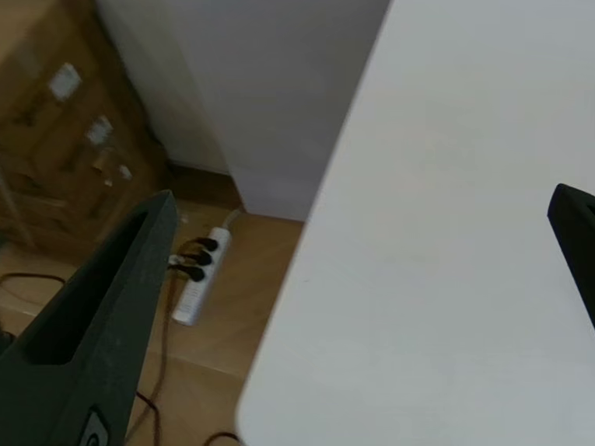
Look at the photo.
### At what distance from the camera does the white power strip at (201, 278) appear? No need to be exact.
125 centimetres

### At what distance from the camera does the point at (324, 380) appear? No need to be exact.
34 centimetres

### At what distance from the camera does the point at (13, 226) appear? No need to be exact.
124 centimetres

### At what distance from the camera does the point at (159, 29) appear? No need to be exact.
94 centimetres

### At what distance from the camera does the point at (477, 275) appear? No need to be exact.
36 centimetres

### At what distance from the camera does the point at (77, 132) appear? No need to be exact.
100 centimetres

